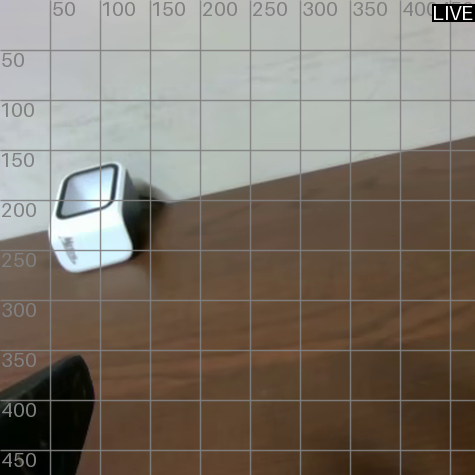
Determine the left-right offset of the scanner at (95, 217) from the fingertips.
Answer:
Left 23.0 cm
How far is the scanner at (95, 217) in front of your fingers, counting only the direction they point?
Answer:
37.1 cm
